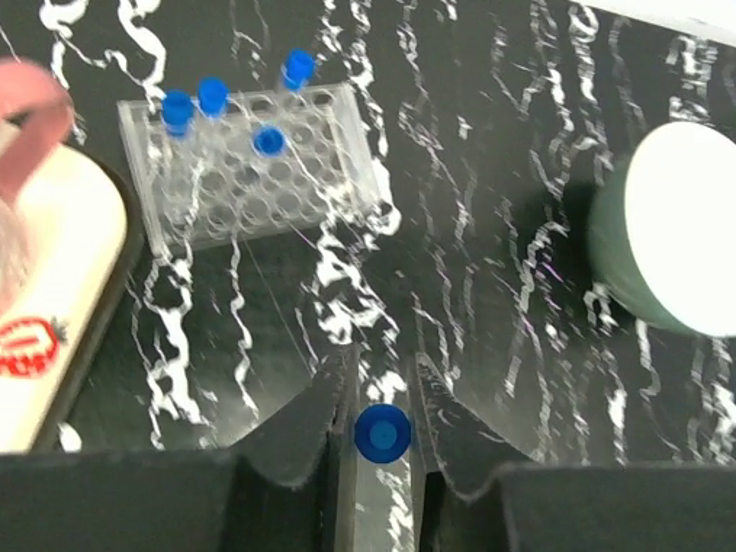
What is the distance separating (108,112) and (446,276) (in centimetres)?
23.1

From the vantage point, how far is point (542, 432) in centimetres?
39.7

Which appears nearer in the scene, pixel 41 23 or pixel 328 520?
pixel 328 520

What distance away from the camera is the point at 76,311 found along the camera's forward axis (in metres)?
0.299

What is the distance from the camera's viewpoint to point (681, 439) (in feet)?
1.455

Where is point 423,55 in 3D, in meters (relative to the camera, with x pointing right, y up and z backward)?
(0.041, 0.161, -0.415)

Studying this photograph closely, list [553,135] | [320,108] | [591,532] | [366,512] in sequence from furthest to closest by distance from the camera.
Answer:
[553,135] → [320,108] → [366,512] → [591,532]

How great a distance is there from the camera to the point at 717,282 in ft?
1.351

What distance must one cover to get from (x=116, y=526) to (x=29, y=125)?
263 mm

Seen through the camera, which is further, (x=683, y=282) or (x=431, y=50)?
(x=431, y=50)

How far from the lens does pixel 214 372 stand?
325mm

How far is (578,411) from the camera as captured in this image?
41.1cm

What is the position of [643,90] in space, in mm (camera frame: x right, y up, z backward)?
(247, 166, -496)

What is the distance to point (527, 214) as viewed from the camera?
1.394 ft

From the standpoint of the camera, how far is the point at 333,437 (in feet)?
0.294

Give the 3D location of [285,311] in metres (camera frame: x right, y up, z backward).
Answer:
(-0.050, -0.022, -0.346)

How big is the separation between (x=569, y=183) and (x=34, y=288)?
373mm

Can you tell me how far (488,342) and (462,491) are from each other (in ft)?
1.112

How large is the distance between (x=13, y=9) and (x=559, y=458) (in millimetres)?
440

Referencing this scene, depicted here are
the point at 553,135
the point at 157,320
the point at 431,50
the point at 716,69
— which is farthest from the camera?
the point at 716,69

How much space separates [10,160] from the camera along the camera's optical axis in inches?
10.24

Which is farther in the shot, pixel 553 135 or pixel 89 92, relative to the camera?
pixel 553 135
